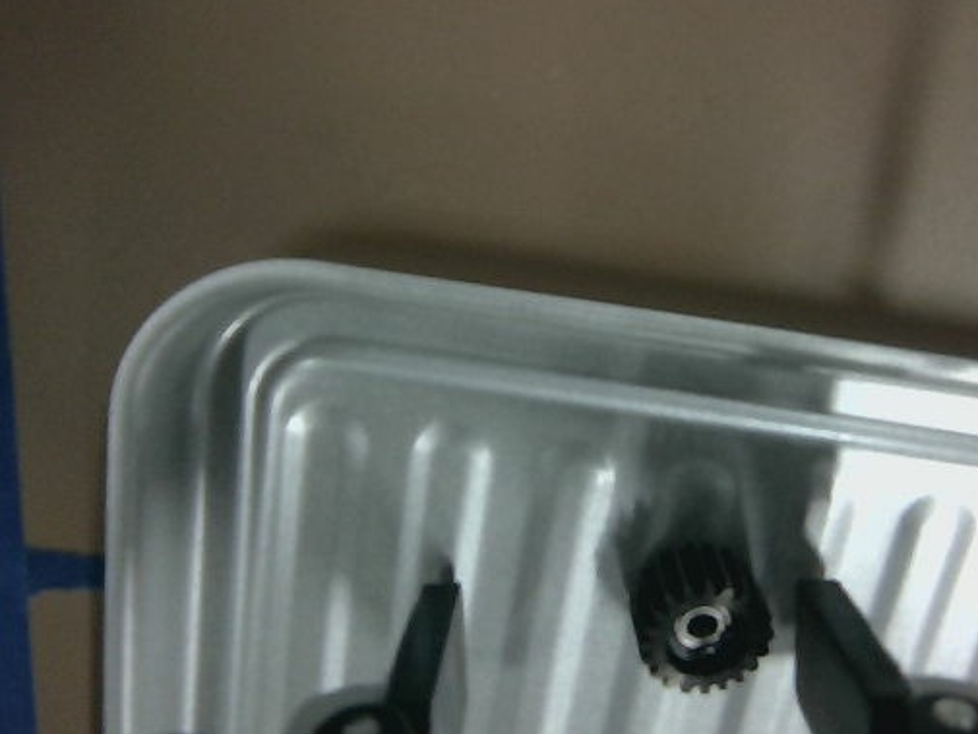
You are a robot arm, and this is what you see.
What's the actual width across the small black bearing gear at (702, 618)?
Roughly 2.1 cm.
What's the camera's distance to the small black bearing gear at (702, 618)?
Roughly 14.3 cm.
